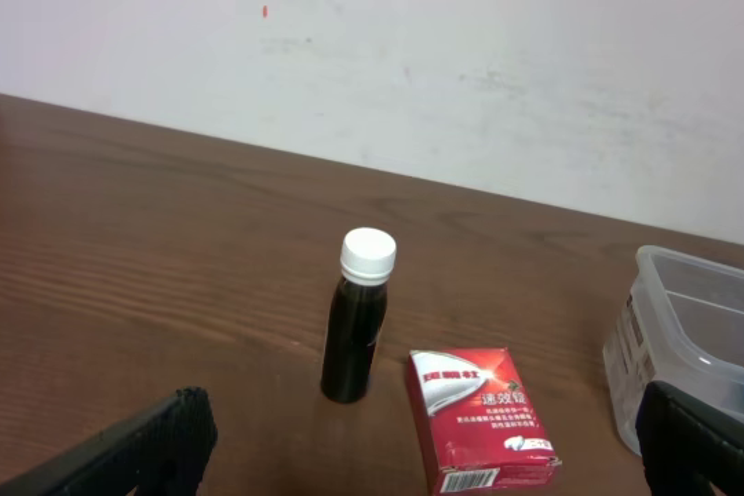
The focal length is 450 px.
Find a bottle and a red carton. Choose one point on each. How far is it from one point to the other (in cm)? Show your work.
Bottle: pixel (358, 309), depth ~ 25.0 cm
Red carton: pixel (487, 448), depth ~ 24.4 cm
Gap across the image ~ 10.3 cm
Depth gap = 25.0 - 24.4 = 0.6 cm
Total distance = sqrt(gap across the image**2 + depth gap**2) = sqrt(10.3**2 + 0.6**2) = 10.3 cm
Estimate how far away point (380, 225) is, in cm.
48.3
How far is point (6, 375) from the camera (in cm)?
25.8
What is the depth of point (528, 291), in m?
0.441
